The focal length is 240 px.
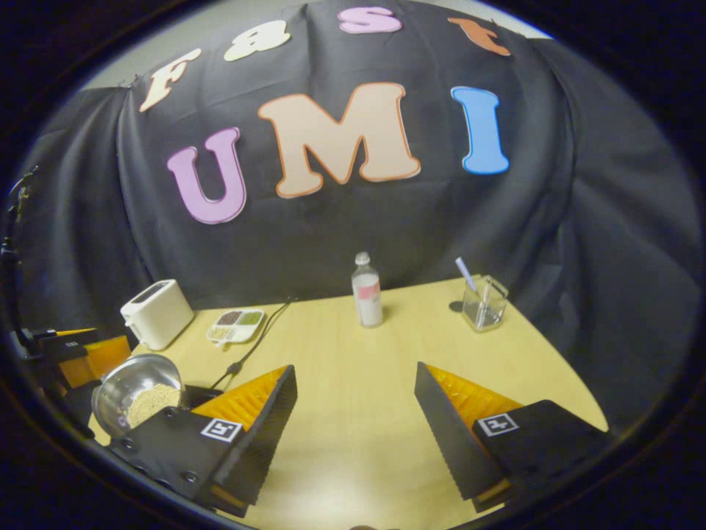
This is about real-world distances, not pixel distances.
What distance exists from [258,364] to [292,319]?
0.198 meters

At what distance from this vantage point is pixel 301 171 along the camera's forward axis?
563mm

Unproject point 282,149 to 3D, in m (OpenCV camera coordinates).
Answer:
(-0.186, -0.346, 0.533)

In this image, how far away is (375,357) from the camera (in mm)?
451

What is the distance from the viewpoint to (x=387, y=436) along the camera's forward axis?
0.867 ft

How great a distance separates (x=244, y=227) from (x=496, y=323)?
2.357 ft

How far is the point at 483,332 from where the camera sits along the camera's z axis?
0.458 meters

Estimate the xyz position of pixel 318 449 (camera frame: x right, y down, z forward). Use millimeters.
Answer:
(-51, 309, 246)

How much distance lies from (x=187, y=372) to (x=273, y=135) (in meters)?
0.716

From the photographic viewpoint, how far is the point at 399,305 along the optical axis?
2.073 feet

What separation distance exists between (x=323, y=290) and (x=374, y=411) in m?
0.465

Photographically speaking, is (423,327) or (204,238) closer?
(423,327)

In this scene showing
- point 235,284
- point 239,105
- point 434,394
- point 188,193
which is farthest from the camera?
point 235,284

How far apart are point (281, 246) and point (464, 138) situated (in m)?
0.628

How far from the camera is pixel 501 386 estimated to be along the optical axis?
302 mm

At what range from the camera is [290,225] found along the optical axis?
634mm

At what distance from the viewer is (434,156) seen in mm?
541

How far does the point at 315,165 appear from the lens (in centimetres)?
55.7

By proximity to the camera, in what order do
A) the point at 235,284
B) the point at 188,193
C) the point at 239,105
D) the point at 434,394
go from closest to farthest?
the point at 434,394, the point at 239,105, the point at 188,193, the point at 235,284

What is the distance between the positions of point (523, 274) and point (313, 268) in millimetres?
728

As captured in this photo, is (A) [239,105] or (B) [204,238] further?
(B) [204,238]

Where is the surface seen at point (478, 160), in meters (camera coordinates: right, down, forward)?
(0.349, -0.335, 0.534)
